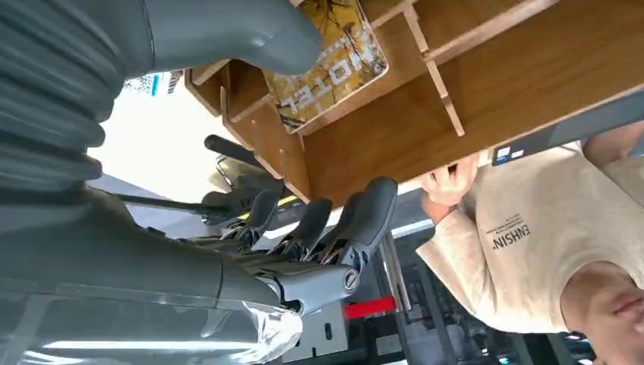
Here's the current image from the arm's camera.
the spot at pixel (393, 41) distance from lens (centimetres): 18.1
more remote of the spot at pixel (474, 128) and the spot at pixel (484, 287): spot at pixel (484, 287)
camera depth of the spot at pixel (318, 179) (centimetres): 22.5
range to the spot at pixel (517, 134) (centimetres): 16.5
